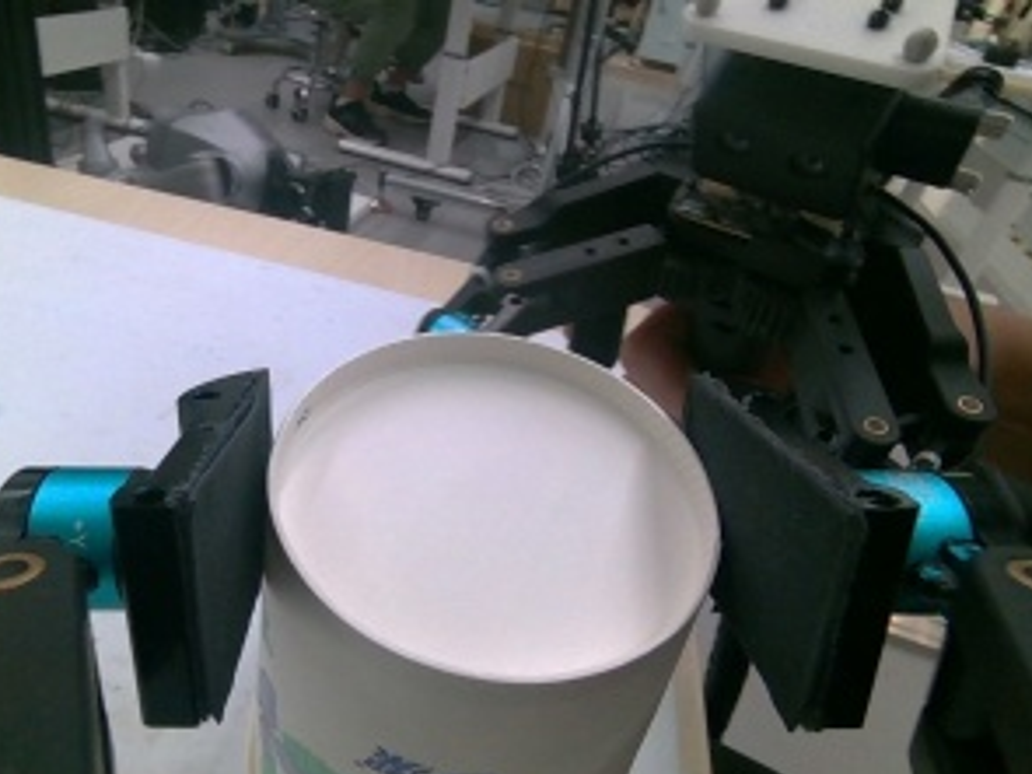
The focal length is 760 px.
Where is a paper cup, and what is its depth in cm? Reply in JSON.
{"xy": [495, 555], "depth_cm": 9.0}
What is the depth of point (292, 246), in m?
0.565
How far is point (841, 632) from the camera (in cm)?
7.4
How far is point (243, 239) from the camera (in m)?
0.563
